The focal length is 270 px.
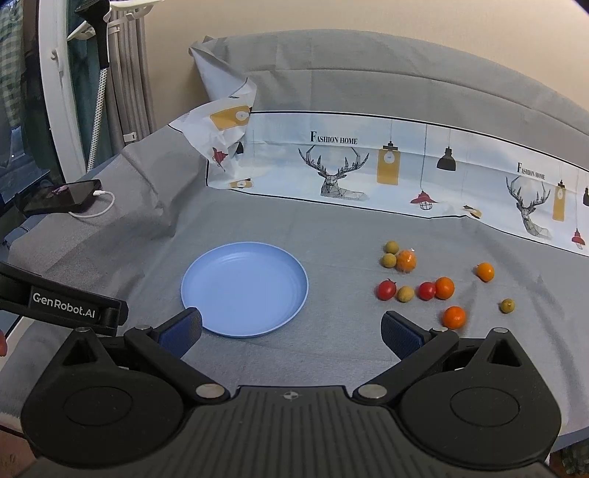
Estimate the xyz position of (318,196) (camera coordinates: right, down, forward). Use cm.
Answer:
(6.5, -12.4, 66.9)

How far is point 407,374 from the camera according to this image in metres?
0.063

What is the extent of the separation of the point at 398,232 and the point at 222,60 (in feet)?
2.178

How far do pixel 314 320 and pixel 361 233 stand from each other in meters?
0.240

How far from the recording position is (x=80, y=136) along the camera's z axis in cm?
77.3

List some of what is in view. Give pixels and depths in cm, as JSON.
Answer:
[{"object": "fruits", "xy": [425, 286], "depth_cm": 41.7}, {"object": "cloth", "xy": [331, 228], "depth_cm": 56.8}, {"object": "printed sheet", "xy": [405, 166], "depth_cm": 68.0}, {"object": "plate", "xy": [245, 289], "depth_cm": 42.8}]

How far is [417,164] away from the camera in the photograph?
0.667 metres

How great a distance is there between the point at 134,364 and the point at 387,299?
40.0 cm

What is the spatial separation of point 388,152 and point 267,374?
616mm

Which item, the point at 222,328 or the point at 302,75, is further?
the point at 302,75

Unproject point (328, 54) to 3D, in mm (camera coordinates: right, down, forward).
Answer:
(96, -507, 594)

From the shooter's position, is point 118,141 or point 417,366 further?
point 118,141

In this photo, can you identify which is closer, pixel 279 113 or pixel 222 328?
pixel 222 328

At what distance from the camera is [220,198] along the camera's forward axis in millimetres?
654

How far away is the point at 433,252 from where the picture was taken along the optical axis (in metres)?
0.507

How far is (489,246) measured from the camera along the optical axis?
508mm

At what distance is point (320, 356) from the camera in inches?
13.51

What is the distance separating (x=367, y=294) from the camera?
43.2cm
